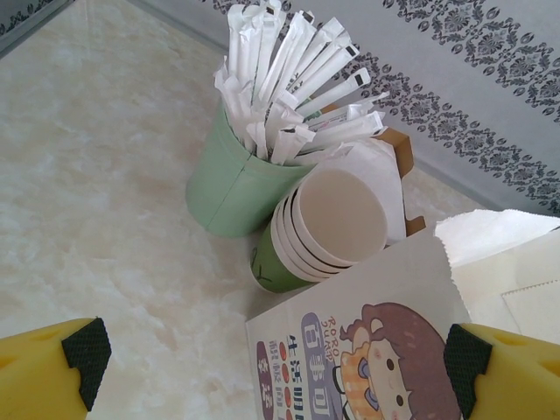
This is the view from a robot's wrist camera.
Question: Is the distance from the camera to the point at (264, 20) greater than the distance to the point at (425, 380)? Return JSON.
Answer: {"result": true}

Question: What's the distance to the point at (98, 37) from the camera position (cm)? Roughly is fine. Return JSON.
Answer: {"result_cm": 46}

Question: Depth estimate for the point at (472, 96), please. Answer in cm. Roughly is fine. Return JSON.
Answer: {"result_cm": 53}

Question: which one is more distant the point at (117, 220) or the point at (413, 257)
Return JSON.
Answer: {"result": "point at (117, 220)"}

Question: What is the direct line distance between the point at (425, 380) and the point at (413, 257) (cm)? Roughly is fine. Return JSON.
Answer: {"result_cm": 5}

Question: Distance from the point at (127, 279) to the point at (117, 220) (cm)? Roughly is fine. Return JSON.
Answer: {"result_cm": 7}

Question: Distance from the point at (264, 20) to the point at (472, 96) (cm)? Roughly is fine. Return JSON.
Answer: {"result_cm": 41}

